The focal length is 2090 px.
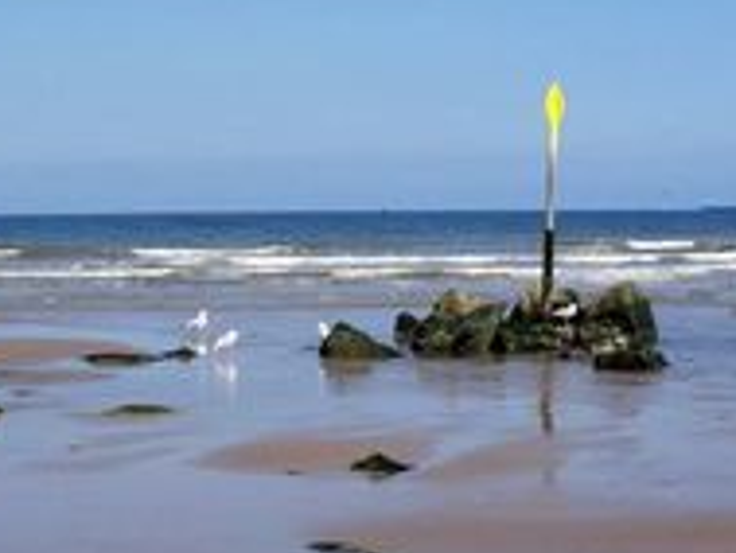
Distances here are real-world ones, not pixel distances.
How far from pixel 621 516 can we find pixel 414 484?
1.78m

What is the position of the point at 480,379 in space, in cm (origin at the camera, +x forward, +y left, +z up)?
(2057, -110, -101)

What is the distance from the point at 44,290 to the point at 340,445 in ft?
95.1

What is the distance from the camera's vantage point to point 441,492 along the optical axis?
12.3 meters

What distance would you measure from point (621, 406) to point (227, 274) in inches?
1321

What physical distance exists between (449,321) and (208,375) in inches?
148

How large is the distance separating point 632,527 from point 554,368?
1091cm

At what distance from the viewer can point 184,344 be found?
25.9m

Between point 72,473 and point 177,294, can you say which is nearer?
point 72,473

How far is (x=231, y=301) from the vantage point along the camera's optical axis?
37.2 metres

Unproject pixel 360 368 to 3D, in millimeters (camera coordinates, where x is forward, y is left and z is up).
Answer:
(22151, 71, -956)

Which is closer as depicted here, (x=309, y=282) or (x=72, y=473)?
(x=72, y=473)

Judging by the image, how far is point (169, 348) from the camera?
83.0 ft

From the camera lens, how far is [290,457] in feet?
46.2

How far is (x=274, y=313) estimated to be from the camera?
33.1 meters

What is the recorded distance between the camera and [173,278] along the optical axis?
4805 cm

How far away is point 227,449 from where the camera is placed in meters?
14.6

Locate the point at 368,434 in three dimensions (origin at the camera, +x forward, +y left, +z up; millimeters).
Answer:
(15496, -8, -1152)

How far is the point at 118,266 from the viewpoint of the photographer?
5579cm

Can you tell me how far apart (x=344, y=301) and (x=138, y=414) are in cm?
2035
